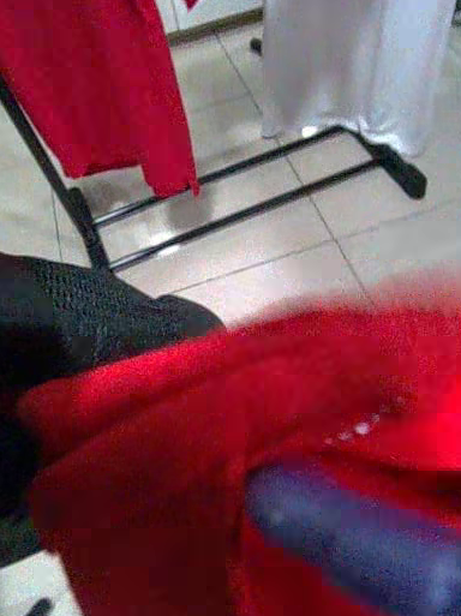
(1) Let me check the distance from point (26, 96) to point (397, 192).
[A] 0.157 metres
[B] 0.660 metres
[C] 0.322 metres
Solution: [B]
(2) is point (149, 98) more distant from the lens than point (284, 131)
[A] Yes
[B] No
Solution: [B]
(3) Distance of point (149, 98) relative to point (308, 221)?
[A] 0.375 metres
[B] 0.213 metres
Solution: [A]
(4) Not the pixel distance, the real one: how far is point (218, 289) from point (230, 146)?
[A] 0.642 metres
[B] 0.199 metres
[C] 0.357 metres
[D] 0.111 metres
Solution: [C]
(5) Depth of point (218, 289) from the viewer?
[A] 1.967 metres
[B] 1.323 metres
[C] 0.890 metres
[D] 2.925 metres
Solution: [C]
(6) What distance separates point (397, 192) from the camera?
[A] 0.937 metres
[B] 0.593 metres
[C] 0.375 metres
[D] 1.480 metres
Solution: [A]
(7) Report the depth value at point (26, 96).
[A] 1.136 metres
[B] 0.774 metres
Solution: [B]
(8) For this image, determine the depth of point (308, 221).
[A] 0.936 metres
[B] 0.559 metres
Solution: [A]
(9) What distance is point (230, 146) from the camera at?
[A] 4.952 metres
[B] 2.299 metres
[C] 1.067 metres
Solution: [C]
